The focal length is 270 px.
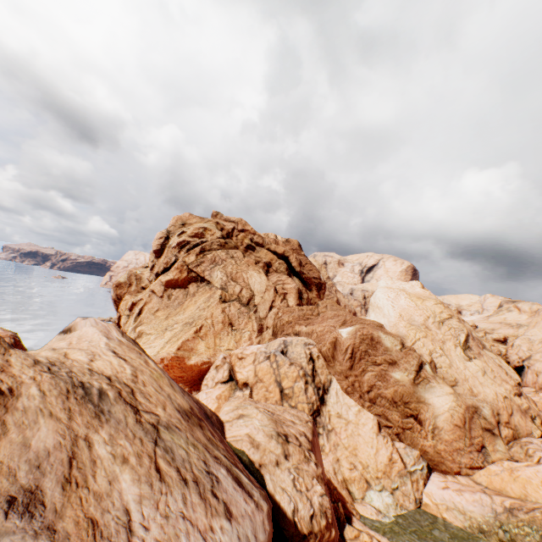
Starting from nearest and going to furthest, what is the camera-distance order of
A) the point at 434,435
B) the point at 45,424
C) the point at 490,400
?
the point at 45,424 < the point at 434,435 < the point at 490,400

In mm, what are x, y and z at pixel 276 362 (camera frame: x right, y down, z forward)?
(570, 9422, 28047)

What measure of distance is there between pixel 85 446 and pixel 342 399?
93.1 ft

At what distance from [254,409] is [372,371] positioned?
22.1 metres

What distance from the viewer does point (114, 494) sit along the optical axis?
2.67 m

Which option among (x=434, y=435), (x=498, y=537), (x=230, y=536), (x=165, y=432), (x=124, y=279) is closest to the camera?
(x=230, y=536)

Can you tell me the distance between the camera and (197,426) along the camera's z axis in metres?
4.37

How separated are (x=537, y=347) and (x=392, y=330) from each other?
140 feet

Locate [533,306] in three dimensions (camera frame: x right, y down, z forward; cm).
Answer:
(7036, 943, 7275)

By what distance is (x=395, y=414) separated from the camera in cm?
2580

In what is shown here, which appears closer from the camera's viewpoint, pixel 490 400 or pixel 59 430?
pixel 59 430

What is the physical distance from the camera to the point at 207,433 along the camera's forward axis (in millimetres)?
4402

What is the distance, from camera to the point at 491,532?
19.1 m

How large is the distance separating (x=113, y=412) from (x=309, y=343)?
27.9m

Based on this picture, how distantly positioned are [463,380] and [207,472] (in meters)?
35.2

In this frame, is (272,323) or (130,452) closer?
(130,452)

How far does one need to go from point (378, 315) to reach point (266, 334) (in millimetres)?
16258

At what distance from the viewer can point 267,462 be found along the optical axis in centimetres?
685

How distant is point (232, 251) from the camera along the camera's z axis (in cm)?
4144

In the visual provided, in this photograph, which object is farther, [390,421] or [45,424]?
[390,421]

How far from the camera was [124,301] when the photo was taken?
1620 inches

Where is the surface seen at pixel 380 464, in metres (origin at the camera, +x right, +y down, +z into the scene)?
(9.36, 16.52, 23.14)

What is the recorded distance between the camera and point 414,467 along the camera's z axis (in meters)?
23.6
